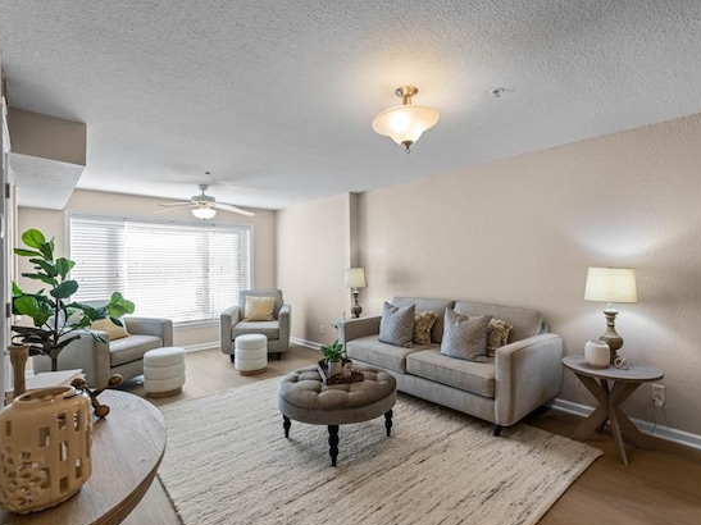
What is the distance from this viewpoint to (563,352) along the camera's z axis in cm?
302

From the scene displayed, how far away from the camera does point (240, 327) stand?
4971 mm

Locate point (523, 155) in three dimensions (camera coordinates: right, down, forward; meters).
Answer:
(1.66, -1.02, 3.34)

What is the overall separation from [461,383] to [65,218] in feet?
16.6

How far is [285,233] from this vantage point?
6.33 metres

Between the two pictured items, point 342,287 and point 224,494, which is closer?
point 224,494

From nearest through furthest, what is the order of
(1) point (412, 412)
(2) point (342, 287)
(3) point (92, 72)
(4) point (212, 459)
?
1. (3) point (92, 72)
2. (4) point (212, 459)
3. (1) point (412, 412)
4. (2) point (342, 287)

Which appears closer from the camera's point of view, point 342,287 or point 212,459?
point 212,459

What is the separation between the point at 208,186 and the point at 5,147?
2.88 meters

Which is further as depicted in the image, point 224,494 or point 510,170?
point 510,170

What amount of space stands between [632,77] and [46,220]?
5.94 m

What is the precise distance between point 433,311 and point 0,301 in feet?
10.9

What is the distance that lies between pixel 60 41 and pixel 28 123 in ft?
3.59

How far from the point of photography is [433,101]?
2292 mm

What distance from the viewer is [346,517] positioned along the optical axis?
1860mm

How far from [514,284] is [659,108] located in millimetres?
1738

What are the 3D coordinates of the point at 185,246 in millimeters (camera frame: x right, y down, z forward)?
(-2535, -246, 5682)

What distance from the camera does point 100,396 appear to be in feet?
5.21

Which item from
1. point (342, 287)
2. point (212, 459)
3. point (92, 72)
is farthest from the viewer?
point (342, 287)

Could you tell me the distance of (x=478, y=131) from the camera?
277cm

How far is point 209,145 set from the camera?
10.3 feet

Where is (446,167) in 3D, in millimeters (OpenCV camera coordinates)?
(1035, -1019, 3778)

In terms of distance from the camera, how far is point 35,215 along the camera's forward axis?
4533mm
